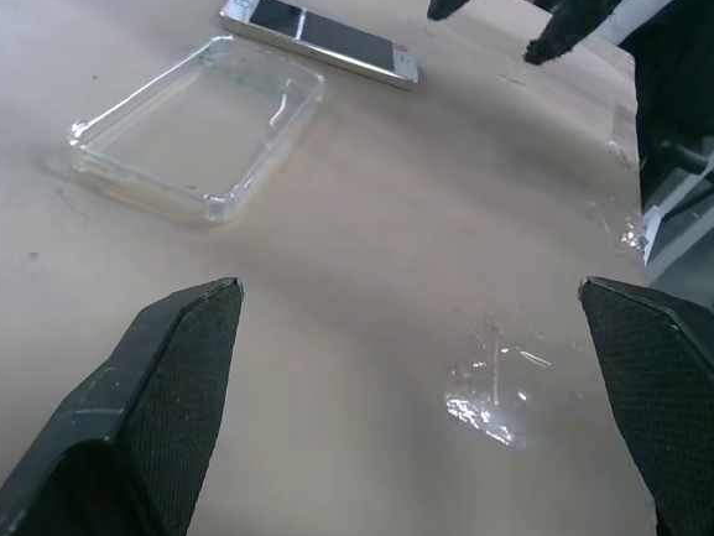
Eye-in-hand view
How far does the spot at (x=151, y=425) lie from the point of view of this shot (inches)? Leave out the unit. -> 2.4
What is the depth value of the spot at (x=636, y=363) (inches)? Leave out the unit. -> 3.1
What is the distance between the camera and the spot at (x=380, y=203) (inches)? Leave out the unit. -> 8.0
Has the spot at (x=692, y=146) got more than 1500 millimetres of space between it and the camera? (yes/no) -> No.
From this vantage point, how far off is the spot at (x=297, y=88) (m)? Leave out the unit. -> 0.247
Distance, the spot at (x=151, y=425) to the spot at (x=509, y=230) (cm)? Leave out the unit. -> 18.8
